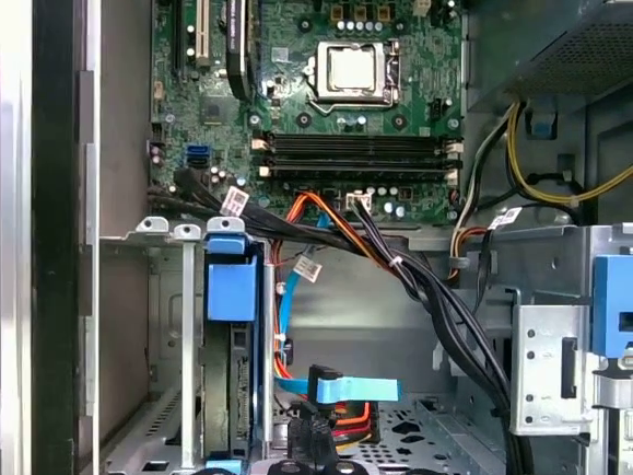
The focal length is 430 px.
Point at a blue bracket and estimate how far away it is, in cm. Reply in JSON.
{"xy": [612, 296], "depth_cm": 18.8}
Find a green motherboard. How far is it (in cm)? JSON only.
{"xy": [350, 112], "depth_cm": 33.8}
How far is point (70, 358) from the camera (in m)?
0.184
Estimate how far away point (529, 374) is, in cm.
19.7
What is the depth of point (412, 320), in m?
0.359
